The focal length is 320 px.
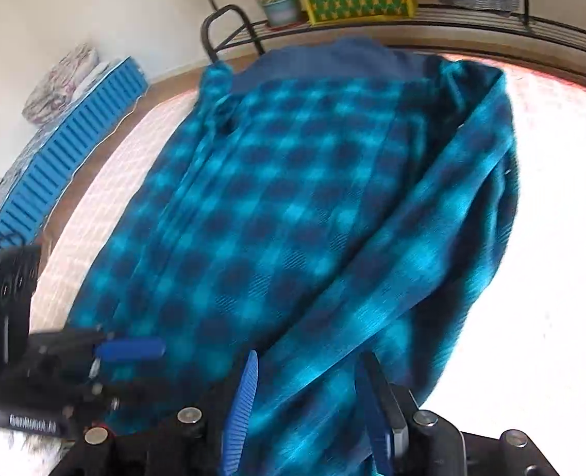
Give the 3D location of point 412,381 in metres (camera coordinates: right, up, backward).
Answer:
(0.078, -0.092, -0.180)

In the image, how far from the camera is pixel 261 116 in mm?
431

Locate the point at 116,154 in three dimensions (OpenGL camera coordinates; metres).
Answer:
(-0.429, 0.214, -0.671)

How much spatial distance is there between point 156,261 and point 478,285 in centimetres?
31.4

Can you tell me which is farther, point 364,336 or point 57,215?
point 57,215

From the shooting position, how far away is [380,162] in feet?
0.982

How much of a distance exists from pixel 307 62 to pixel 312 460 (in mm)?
546

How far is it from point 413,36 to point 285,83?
105.9cm

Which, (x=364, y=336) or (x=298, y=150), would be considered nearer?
(x=364, y=336)

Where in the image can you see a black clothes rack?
[453,14]

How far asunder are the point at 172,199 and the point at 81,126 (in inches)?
70.07

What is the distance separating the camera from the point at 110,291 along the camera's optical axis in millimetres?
325

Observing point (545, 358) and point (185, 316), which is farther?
point (185, 316)

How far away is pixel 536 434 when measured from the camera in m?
0.141

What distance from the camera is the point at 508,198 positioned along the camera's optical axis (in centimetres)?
22.5

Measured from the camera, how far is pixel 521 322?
19.2cm

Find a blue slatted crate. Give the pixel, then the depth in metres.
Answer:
[66,163], 1.507 metres

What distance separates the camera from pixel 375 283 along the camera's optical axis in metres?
0.209

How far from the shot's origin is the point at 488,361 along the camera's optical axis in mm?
186

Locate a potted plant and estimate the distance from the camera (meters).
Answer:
(280,6), 0.910 meters
